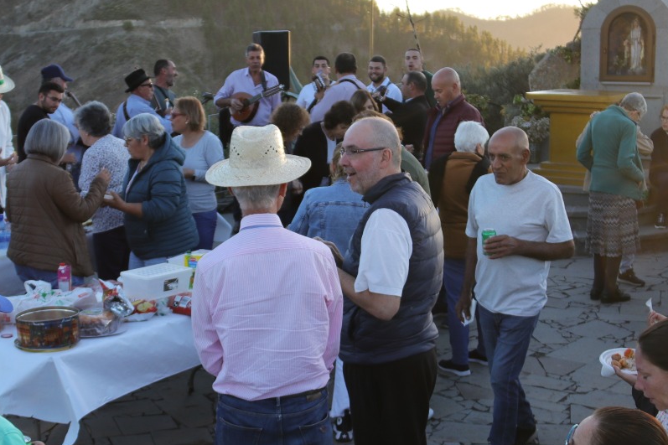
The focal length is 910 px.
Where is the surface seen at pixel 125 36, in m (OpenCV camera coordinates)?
(-10.67, -9.49, 45.97)

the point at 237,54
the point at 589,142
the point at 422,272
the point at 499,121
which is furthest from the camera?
the point at 237,54

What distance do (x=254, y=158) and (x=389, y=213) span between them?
581 mm

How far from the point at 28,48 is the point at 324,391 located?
47.1m

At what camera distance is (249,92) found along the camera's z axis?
34.9 ft

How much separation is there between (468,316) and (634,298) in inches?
151

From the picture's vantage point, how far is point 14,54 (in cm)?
4641

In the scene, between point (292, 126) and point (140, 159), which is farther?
point (292, 126)

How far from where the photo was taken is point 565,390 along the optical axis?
256 inches

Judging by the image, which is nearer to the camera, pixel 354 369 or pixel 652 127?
pixel 354 369

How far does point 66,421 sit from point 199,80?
135 feet

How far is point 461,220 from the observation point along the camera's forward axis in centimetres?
638

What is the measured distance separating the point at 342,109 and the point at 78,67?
39915 millimetres

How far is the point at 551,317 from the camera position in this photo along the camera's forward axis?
8.29m

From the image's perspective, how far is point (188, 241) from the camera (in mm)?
6222

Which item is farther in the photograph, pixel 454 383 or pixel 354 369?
pixel 454 383

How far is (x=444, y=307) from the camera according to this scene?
7.76 m

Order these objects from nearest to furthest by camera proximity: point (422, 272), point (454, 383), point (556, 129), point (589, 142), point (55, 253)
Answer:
1. point (422, 272)
2. point (55, 253)
3. point (454, 383)
4. point (589, 142)
5. point (556, 129)

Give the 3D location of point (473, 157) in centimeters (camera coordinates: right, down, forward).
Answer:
(92, -43, 616)

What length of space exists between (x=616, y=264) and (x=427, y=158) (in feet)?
6.95

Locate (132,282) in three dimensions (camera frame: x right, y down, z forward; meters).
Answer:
(-1.16, 0.35, 5.17)

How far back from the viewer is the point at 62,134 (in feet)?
17.9

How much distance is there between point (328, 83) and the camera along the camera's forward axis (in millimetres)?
11449
